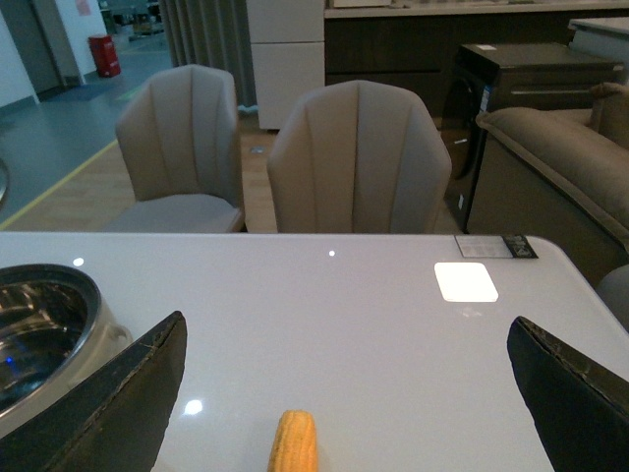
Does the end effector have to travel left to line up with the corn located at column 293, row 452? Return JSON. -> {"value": true}
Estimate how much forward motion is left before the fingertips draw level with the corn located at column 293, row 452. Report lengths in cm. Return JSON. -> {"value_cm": 13.9}
